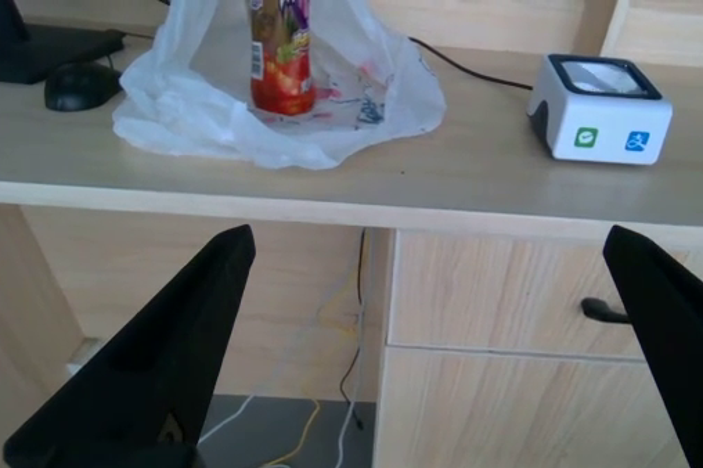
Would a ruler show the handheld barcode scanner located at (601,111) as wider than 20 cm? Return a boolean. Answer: False
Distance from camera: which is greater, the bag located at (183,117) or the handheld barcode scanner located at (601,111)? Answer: The handheld barcode scanner.
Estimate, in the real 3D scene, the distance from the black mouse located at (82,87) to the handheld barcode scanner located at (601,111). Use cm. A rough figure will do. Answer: Approximately 48 cm.
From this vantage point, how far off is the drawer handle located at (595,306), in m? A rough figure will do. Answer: Approximately 0.37 m.
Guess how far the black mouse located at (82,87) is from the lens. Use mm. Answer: Approximately 429 mm.
